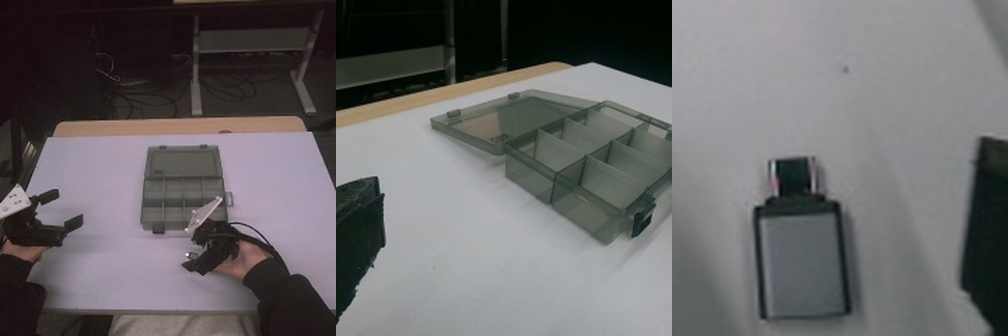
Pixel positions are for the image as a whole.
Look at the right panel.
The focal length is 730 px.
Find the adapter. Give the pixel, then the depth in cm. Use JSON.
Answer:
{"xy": [800, 257], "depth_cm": 11.9}

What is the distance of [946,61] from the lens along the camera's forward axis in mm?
136

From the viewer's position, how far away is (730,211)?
12.5 cm

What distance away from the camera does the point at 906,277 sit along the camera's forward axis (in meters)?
0.126

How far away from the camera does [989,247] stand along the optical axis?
0.094 metres

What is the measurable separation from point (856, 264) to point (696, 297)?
0.027m

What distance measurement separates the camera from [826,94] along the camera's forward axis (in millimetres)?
132

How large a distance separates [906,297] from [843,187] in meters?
0.021

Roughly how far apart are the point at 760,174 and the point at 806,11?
0.106ft

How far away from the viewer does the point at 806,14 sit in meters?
0.135

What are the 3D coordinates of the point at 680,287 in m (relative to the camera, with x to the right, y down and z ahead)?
(-0.027, 0.020, 0.121)

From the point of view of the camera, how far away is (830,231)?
4.71 inches

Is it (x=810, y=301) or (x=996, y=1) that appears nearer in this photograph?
(x=810, y=301)

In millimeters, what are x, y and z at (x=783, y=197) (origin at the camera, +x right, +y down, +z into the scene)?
(-10, 5, 121)

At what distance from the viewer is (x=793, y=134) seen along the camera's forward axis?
0.425 ft

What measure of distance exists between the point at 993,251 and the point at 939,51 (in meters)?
0.052
